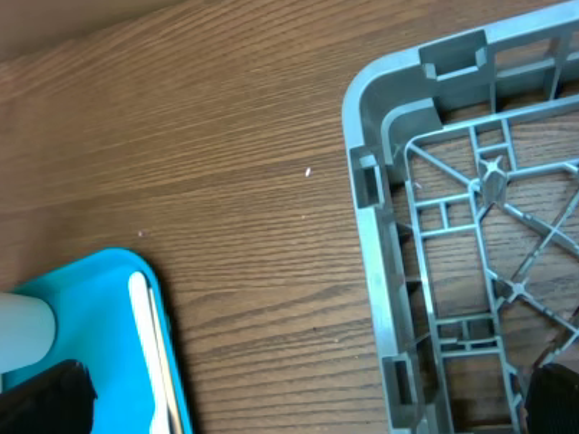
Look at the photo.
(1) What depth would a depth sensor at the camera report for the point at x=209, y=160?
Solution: about 37.1 centimeters
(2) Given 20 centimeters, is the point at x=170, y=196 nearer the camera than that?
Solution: no
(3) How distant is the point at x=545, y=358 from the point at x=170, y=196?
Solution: about 28.8 centimeters
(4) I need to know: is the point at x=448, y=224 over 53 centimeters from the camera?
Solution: no
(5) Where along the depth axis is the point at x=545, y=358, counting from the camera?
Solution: about 25.8 centimeters
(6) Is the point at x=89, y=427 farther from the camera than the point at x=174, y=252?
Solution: no
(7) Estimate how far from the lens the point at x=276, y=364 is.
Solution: about 32.4 centimeters
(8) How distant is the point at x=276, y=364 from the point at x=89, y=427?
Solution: about 23.5 centimeters
